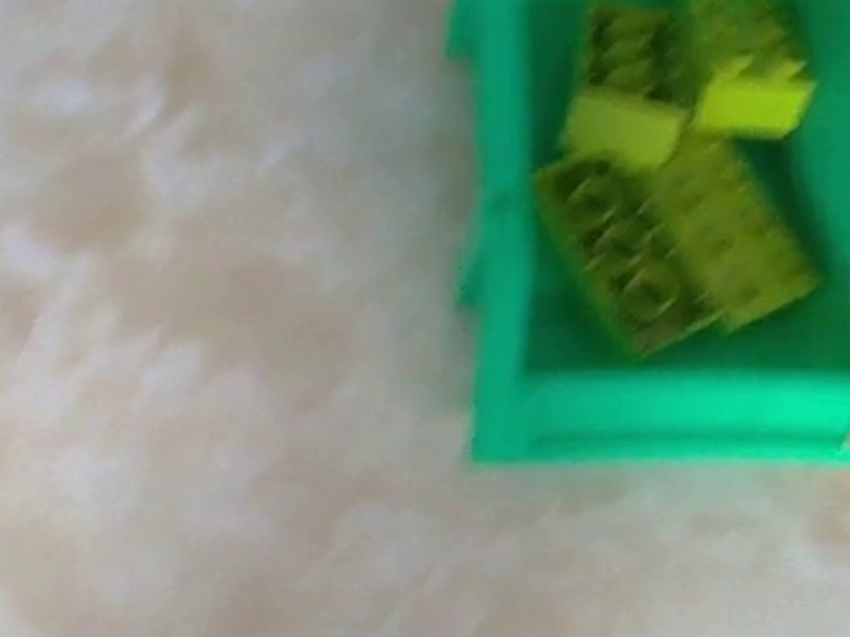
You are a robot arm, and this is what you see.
State whether the lime bin at pixel (696, 417) appears left or right of the gripper.

Should be right.

Along the approach direction, how far must the gripper still advance to reach the lime bin at pixel (696, 417)? Answer in inches.

5.8 in from the fingertips.

